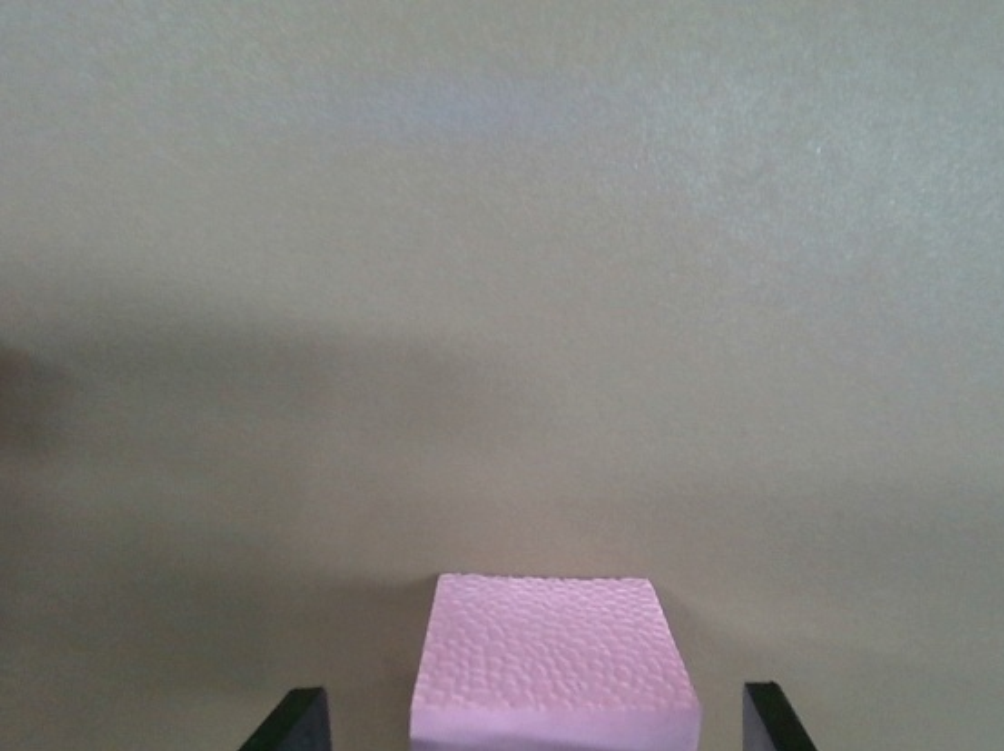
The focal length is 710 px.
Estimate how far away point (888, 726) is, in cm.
21.9
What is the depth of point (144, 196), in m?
0.161
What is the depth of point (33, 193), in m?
0.159
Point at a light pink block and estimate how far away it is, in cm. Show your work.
Pixel: (558, 715)
Opposite edges: (411, 722), (697, 726)
Size in pixels = sqrt((697 - 411)^2 + (726 - 722)^2) = 286 px
Physical size ≈ 5.7 cm
Distance from the camera = focal length * physical size / size in pixels = 710 * 5.7 / 286 = 14.2 cm
